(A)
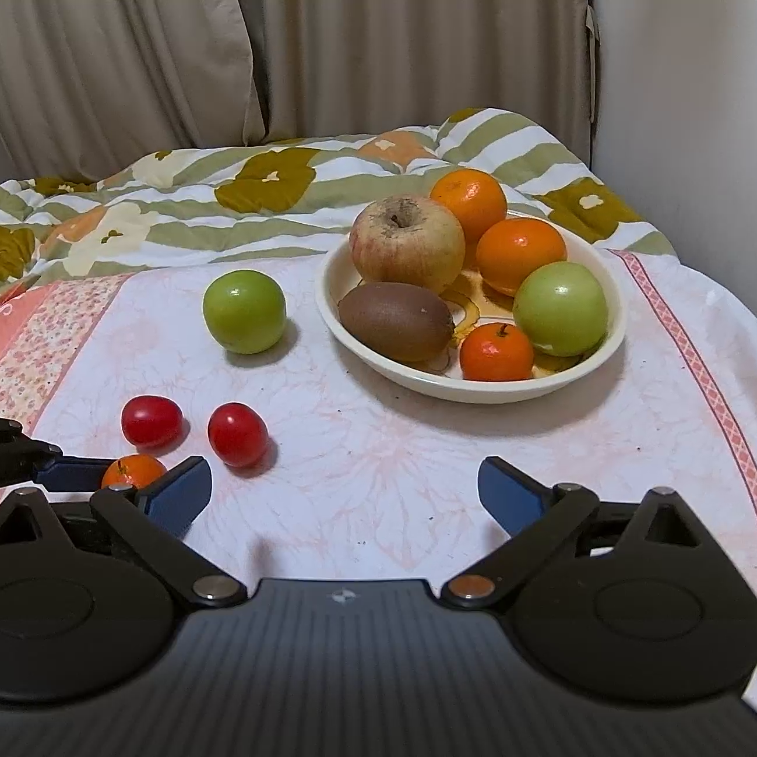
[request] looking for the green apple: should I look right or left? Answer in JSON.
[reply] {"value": "left"}
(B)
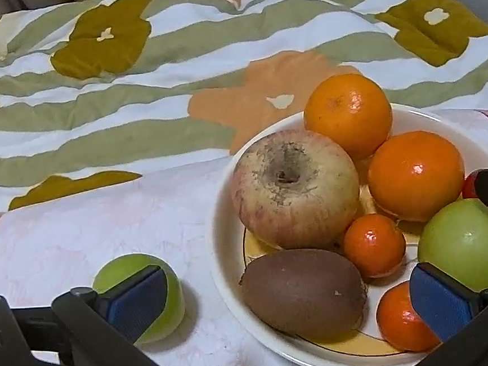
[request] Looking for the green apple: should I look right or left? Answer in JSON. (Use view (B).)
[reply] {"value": "right"}
